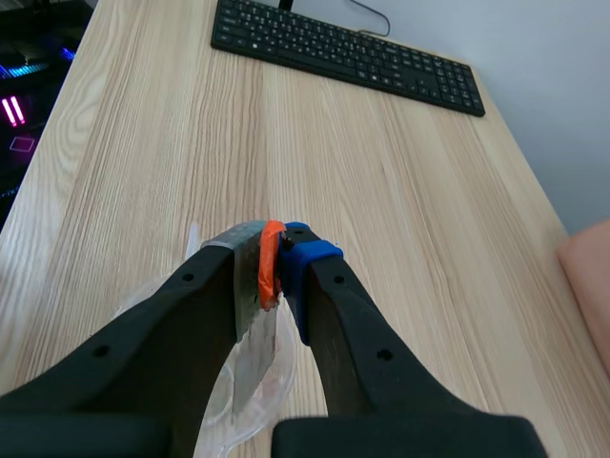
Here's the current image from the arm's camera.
From the viewpoint of this photo, point x=576, y=338 is 38.0 centimeters away.
Between point x=434, y=96 and point x=127, y=163, the one more in the foreground is point x=127, y=163.
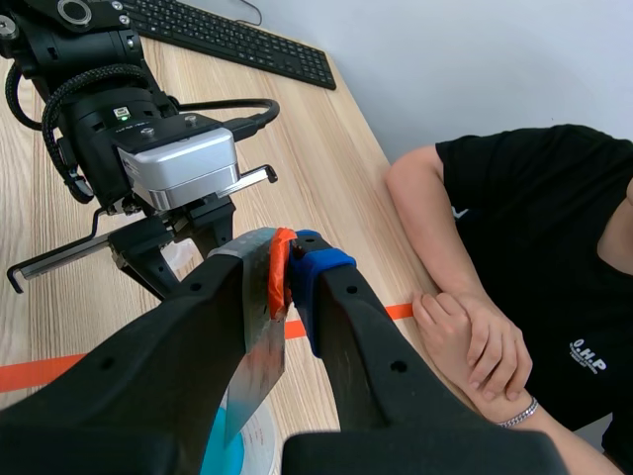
From the viewpoint of this photo, point x=568, y=371 is 56.7 centimeters away.
Between point x=45, y=323 and point x=590, y=192, the one more in the foreground is point x=45, y=323.
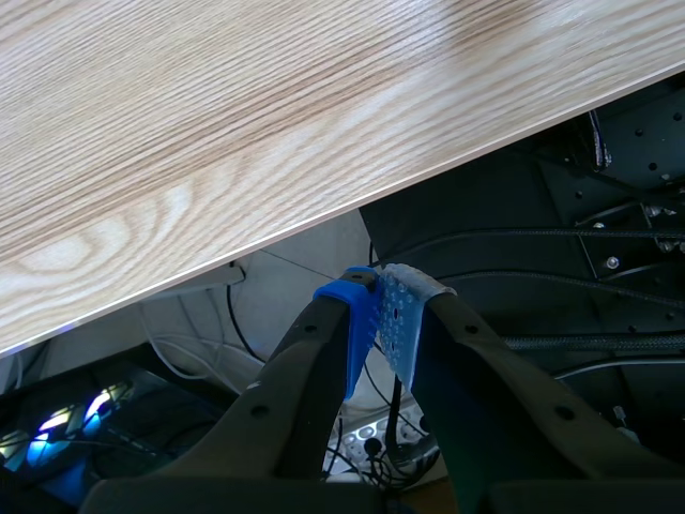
From the viewpoint of this photo, point x=21, y=165 is 18.1 centimeters away.
Between point x=79, y=112 and point x=639, y=133, the one more in the foreground is point x=79, y=112.
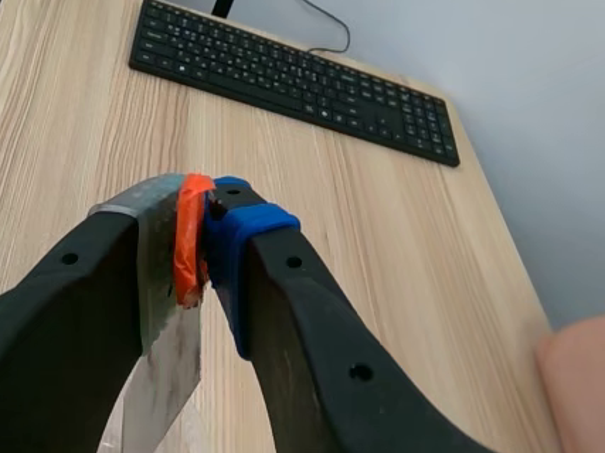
From the viewpoint of this photo, point x=240, y=218 is 10.4 centimeters away.
Between point x=560, y=94 and point x=568, y=421, the one more in the foreground is point x=568, y=421.
